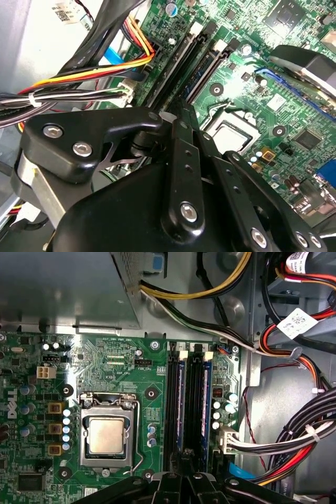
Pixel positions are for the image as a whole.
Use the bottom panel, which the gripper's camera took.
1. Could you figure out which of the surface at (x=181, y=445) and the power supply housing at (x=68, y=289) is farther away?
the surface at (x=181, y=445)
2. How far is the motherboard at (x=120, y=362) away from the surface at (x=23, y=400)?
Estimated: 9.2 centimetres.
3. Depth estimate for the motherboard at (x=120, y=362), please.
Its depth is about 18.4 centimetres.
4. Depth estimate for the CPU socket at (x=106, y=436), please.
18.0 centimetres.
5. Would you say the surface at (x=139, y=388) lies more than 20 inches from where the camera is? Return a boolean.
false
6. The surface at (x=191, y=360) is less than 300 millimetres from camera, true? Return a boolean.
true
